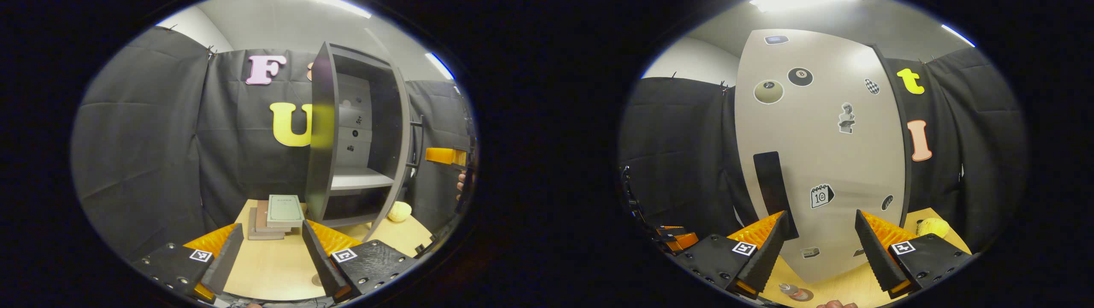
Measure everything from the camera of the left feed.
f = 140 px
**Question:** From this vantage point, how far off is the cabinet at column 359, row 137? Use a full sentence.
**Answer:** The depth of the cabinet at column 359, row 137 is 67.8 centimeters.

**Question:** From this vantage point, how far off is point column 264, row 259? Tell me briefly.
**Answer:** The depth of point column 264, row 259 is 43.1 centimeters.

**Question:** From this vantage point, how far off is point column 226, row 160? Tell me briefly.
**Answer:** The depth of point column 226, row 160 is 90.5 centimeters.

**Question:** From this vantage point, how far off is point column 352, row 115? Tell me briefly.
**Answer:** The depth of point column 352, row 115 is 65.9 centimeters.

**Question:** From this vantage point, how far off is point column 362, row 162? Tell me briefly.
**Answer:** The depth of point column 362, row 162 is 71.7 centimeters.

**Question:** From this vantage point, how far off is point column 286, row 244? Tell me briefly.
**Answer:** The depth of point column 286, row 244 is 53.5 centimeters.

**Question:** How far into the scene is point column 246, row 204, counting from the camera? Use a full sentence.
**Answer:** Judging by eye, point column 246, row 204 is 89.6 centimeters from the camera.

